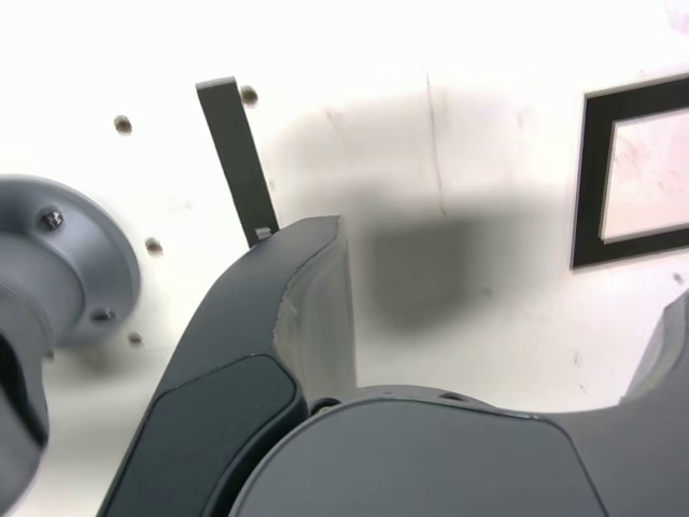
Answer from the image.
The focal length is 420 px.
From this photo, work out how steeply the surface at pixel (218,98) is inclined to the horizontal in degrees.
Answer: 0 degrees
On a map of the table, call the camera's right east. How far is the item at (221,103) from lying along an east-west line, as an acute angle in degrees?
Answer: 79 degrees
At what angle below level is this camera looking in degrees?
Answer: 62 degrees
